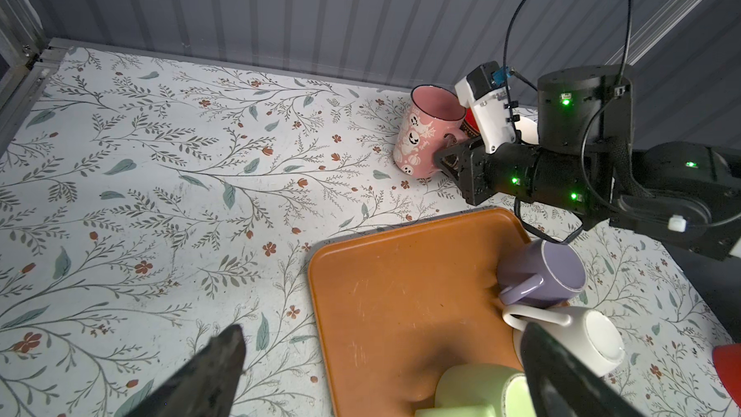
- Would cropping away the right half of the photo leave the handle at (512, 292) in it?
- No.
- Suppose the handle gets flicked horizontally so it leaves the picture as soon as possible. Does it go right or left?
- Right.
